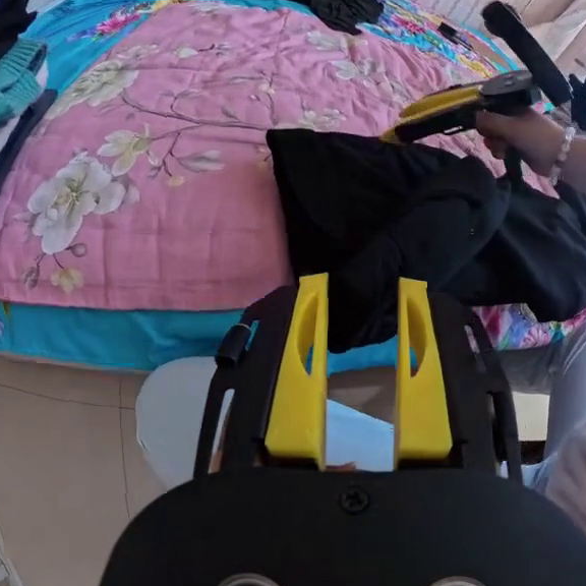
Roughly how far is the point at <177, 192> from the point at <416, 404> in the actual scene (centimetres)?

33.1

I need to know: is the point at <416, 404> nearer the camera than the point at <208, 38> is?

yes

distance from camera to the point at <186, 295> (centimetres)?

29.6

What is the distance between the camera and the point at <159, 130> (centimetres)?

33.7

Which object lies further away from the lens, the point at <201, 203> or the point at <222, 34>?

point at <222, 34>

For this image, determine the depth of the point at <177, 192>. Answer in centimetres.

31.4

